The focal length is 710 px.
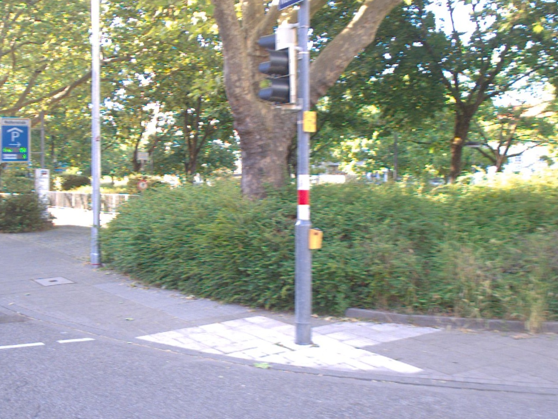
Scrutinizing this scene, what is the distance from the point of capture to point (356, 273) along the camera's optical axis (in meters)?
8.57

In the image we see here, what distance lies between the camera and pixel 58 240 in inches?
769

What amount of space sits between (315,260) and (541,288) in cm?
258

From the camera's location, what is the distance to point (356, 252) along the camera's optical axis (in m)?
8.83

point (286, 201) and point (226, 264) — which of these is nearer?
point (226, 264)

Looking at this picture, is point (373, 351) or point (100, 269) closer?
point (373, 351)

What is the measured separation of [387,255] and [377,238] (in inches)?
25.1

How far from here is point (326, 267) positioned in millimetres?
8655

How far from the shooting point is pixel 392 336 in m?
7.66

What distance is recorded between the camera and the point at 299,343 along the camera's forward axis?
291 inches

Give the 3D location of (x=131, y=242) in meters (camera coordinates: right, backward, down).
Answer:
(-2.38, -11.42, 0.51)

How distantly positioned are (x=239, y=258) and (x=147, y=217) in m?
2.68

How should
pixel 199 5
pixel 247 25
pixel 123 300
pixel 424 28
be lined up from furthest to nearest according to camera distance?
pixel 424 28, pixel 247 25, pixel 123 300, pixel 199 5

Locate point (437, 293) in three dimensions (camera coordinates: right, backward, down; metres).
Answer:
(1.80, -8.32, 0.90)

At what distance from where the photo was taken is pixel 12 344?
24.2 ft

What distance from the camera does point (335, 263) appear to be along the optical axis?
8.49 meters

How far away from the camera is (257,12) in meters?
10.5

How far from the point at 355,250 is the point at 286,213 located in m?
1.24

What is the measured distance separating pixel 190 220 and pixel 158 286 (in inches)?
55.2

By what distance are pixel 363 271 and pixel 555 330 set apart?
2.11 m

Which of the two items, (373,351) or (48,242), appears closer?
(373,351)

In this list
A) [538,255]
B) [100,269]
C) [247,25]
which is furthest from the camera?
[100,269]

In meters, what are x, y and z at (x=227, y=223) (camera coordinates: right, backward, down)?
(-0.69, -9.62, 0.18)
